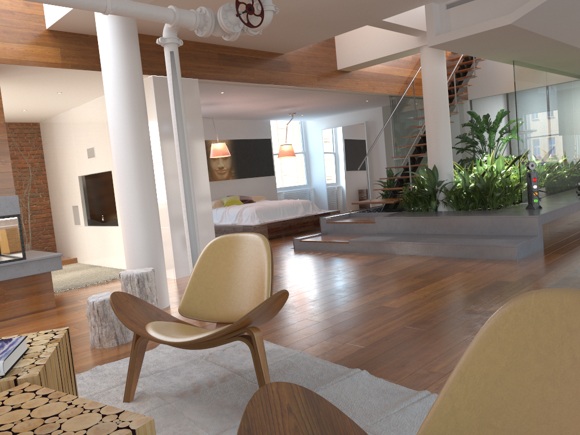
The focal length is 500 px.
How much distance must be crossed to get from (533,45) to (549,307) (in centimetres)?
566

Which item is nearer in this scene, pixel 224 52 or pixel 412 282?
pixel 412 282

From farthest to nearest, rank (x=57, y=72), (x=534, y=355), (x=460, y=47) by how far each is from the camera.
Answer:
(x=460, y=47) > (x=57, y=72) > (x=534, y=355)

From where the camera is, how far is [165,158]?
18.4 ft

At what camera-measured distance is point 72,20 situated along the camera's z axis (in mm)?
4550

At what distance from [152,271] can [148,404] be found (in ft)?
5.40

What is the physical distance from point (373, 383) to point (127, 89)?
307 cm

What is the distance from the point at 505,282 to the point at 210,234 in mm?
3334

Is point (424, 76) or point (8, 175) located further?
point (424, 76)

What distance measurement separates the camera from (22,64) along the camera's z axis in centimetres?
458

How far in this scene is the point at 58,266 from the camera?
4768 millimetres

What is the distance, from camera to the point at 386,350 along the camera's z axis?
2.85 m

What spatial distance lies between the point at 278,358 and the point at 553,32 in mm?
4734

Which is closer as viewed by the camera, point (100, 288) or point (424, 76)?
point (100, 288)

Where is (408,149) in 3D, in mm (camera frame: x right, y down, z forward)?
(2177, -1258, 9259)

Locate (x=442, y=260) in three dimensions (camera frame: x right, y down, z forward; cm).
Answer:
(160, 45, 526)

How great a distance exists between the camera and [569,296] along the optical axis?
3.54 feet

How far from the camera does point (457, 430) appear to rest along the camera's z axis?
1.13 meters

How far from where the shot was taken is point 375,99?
983cm

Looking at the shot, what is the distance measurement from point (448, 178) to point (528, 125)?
4.61 ft

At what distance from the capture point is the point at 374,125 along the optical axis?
1120 centimetres

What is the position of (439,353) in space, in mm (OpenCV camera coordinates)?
(812, 741, 2732)

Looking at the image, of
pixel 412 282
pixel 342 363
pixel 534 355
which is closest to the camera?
pixel 534 355
